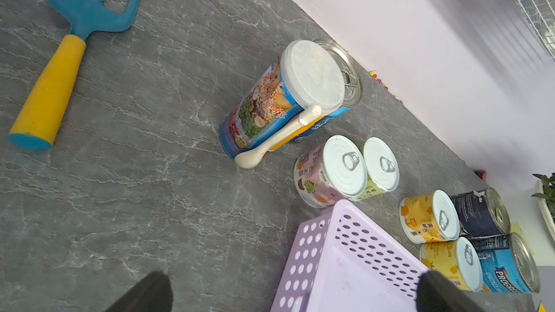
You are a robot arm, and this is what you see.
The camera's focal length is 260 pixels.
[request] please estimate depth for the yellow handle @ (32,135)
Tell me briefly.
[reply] Approximately 0.195m.
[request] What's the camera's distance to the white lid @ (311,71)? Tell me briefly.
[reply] Around 0.220m.
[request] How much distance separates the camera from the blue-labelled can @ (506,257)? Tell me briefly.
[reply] About 0.413m.
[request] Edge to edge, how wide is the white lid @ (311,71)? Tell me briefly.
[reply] About 0.063m, judging by the image.
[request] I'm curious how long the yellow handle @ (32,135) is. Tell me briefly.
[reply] Estimated 0.102m.
